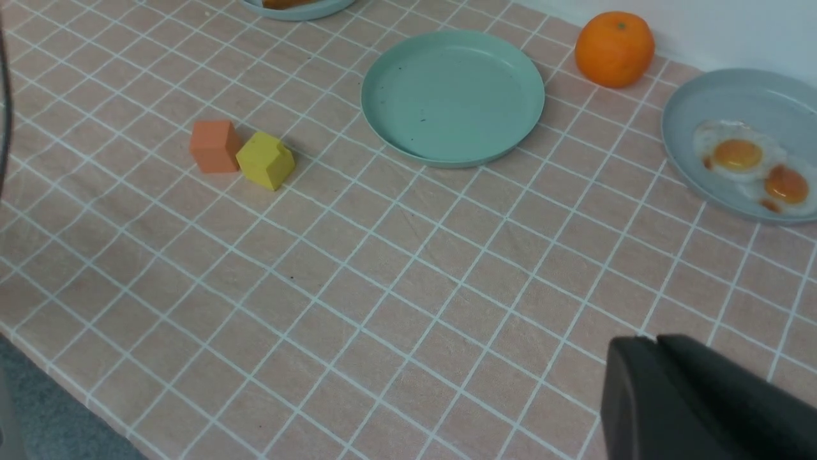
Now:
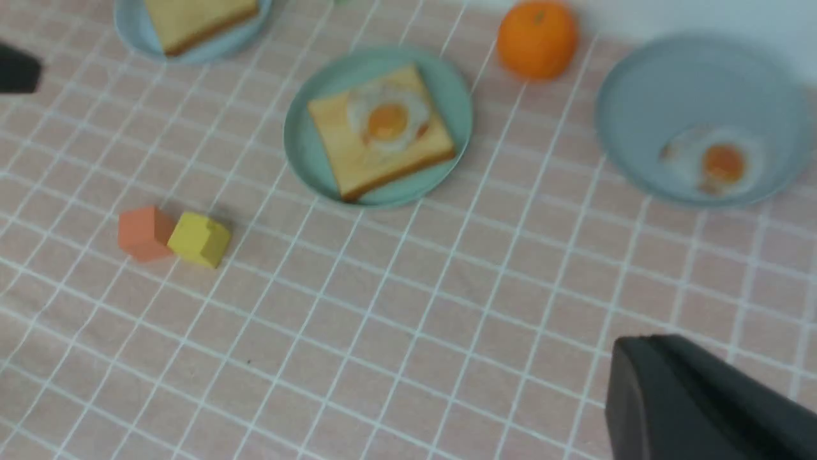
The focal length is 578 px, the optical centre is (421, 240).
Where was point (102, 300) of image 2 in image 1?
[158, 199]
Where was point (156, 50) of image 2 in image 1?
[256, 3]
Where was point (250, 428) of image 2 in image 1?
[282, 338]
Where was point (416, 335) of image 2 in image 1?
[459, 284]
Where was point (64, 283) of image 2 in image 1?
[124, 178]
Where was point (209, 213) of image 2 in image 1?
[279, 140]
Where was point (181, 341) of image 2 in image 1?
[229, 248]
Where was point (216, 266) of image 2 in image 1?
[275, 188]
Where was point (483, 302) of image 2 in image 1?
[530, 267]
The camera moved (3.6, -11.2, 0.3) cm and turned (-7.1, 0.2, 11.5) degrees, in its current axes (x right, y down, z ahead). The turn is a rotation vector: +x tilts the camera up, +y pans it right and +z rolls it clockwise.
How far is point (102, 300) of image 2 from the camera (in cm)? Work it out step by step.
In image 1: (158, 199)
Lens distortion: small
Without the rotation = (158, 199) rotated by (7.1, -0.2, -11.5) degrees = (143, 181)
Shift in y = 181 − 300 = -119 px
Pixels from centre = 181 − 240 = -59 px
Depth = (focal length × move down − pixels from centre × move ahead) ÷ shift = (578 × (-11.2) − (-59) × 0.3) ÷ (-119) = (-6473.6 − (-17.7)) ÷ (-119) = -6455.9 ÷ (-119) = 54.3 cm
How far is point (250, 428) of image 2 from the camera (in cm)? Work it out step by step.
In image 1: (282, 338)
Lens distortion: small
Without the rotation = (282, 338) rotated by (7.1, -0.2, -11.5) degrees = (297, 291)
Shift in y = 291 − 428 = -137 px
Pixels from centre = 291 − 240 = 51 px
Depth = (focal length × move down − pixels from centre × move ahead) ÷ shift = (578 × (-11.2) − 51 × 0.3) ÷ (-137) = (-6473.6 − 15.3) ÷ (-137) = -6488.9 ÷ (-137) = 47.4 cm
